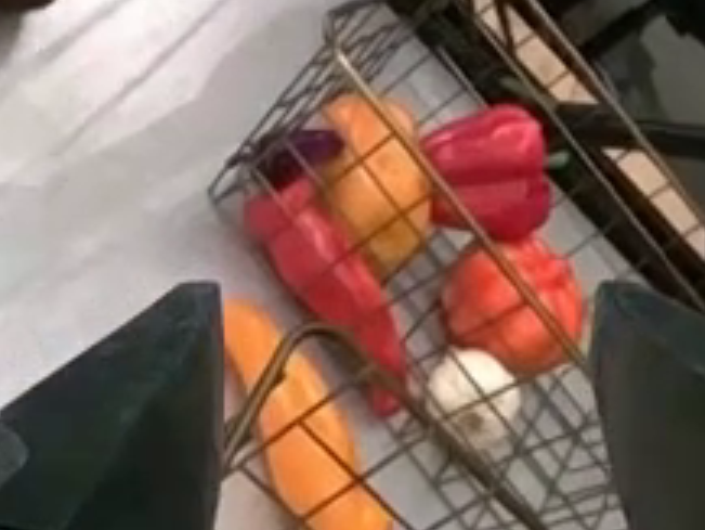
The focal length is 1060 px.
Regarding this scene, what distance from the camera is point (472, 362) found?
0.53 meters

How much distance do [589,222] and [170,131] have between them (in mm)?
387

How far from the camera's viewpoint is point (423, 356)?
55.6 cm

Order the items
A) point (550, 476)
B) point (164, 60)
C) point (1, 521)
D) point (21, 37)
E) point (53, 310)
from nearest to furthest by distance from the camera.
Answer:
1. point (1, 521)
2. point (53, 310)
3. point (21, 37)
4. point (164, 60)
5. point (550, 476)

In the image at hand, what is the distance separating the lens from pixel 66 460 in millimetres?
69

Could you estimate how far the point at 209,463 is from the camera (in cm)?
9.7

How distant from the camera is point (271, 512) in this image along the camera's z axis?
441 mm

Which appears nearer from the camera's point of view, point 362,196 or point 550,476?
point 362,196

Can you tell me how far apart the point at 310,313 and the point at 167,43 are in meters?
0.16

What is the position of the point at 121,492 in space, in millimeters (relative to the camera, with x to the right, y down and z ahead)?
(-15, 15, 71)

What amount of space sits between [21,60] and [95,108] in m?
0.04

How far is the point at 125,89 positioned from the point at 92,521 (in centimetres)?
46.3

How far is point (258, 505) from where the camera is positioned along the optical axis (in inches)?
17.22

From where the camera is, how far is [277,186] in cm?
48.8

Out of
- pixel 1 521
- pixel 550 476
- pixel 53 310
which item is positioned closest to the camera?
pixel 1 521

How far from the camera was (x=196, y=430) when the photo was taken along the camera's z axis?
0.09 m

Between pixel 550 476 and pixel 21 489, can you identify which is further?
pixel 550 476

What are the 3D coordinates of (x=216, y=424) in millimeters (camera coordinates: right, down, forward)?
(-13, 15, 99)

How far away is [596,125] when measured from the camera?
0.77m

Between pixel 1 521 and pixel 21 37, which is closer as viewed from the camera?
pixel 1 521

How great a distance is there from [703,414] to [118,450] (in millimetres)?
45

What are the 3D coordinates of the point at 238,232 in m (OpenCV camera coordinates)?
(-0.056, -0.016, 0.514)
